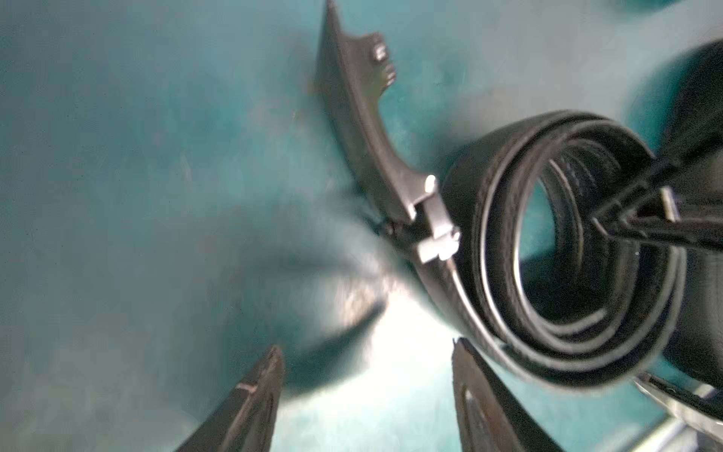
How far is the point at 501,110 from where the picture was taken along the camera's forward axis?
0.14m

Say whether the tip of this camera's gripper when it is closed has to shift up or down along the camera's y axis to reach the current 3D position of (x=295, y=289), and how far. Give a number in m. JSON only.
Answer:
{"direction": "up", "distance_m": 0.024}

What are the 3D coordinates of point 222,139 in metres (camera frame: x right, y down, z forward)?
(-0.051, -0.029, 0.095)

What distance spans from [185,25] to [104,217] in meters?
0.07

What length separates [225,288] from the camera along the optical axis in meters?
0.10

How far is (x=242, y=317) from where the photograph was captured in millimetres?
99

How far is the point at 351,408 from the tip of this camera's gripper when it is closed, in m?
0.04

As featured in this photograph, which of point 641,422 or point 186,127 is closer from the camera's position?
point 186,127

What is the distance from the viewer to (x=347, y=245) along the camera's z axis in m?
0.11

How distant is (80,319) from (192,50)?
9.5 centimetres

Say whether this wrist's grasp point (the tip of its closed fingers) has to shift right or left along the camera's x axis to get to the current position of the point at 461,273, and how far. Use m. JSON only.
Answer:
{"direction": "right", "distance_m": 0.040}

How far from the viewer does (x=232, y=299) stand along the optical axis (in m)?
0.10

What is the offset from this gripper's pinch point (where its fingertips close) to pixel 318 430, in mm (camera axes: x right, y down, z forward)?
(-18, 35, 15)

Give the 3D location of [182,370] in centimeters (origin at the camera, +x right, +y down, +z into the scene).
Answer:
(-6.5, 5.2, 9.4)

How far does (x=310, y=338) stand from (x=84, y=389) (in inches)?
2.97

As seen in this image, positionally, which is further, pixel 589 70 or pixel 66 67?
pixel 589 70

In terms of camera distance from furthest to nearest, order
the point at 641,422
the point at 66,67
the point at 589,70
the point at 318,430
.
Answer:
the point at 641,422
the point at 589,70
the point at 318,430
the point at 66,67

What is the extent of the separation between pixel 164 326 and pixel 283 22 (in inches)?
4.62

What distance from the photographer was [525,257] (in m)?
0.14

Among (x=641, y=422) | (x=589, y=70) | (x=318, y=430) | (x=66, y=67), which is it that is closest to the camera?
(x=66, y=67)

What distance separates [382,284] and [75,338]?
111 mm

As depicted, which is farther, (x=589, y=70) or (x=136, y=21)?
(x=589, y=70)

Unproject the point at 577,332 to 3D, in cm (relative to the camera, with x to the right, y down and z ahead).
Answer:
(9.5, 4.5, 10.9)

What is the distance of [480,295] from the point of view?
0.311 feet

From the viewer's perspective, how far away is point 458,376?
3.52 inches

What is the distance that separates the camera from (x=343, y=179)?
11.0cm

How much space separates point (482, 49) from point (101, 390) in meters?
0.21
